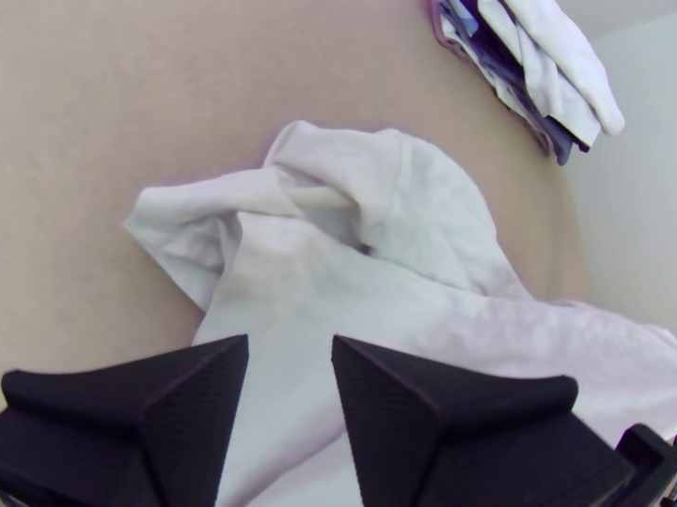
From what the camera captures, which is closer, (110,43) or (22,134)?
(22,134)

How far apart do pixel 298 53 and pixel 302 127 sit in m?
0.09

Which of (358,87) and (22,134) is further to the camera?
(358,87)

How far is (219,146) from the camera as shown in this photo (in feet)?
0.57

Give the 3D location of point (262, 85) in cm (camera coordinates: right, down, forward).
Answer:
(-4.7, -11.3, 19.2)

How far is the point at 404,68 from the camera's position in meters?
0.27

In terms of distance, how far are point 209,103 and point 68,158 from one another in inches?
3.57

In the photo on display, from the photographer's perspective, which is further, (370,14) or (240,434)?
(370,14)

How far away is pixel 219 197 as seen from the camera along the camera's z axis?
137 millimetres

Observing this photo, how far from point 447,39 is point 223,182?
0.33 m

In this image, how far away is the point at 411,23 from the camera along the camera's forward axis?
297 mm

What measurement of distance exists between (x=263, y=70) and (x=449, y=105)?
20.3 cm

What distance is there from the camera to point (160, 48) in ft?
0.51

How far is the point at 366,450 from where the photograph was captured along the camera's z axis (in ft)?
0.25

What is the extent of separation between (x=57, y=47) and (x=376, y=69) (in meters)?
0.25

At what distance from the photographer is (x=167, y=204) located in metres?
0.13

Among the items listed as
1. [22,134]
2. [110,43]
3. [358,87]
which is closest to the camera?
[22,134]

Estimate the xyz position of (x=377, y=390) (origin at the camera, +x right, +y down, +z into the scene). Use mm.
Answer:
(10, 32, 72)

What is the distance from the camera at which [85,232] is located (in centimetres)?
12.9

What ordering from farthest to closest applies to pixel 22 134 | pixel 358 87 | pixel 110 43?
1. pixel 358 87
2. pixel 110 43
3. pixel 22 134

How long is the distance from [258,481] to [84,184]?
0.20 meters

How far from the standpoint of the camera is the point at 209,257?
0.15 meters

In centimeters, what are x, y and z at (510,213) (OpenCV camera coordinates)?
(20.4, -4.7, 34.3)
